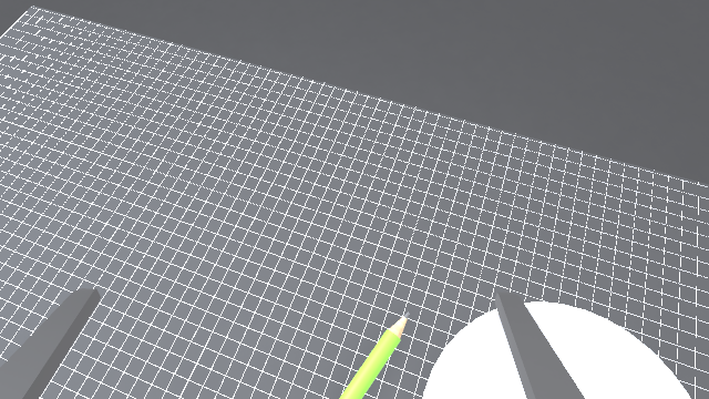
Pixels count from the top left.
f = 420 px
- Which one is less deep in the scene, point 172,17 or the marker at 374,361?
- Closer: the marker at 374,361
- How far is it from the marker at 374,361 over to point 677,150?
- That's roughly 1542 mm.
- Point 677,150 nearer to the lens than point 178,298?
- No.
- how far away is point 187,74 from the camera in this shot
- Its depth is about 544 mm.
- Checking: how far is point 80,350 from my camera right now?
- Somewhere near 395 mm.
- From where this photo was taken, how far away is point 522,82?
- That's 1581 mm.
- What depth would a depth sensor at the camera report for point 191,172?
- Around 478 mm.
